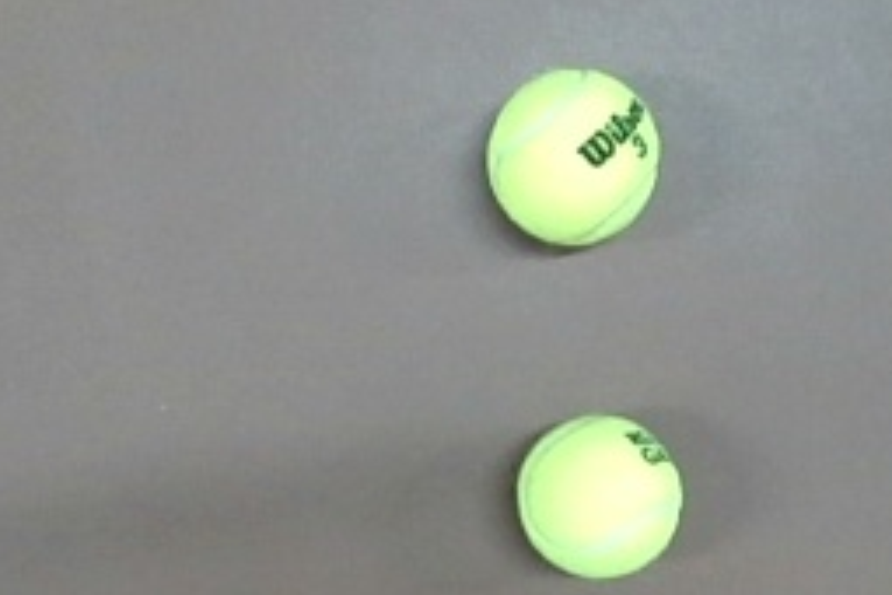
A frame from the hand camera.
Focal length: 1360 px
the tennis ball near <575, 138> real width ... 6.7 centimetres
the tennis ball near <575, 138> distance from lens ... 51.1 centimetres
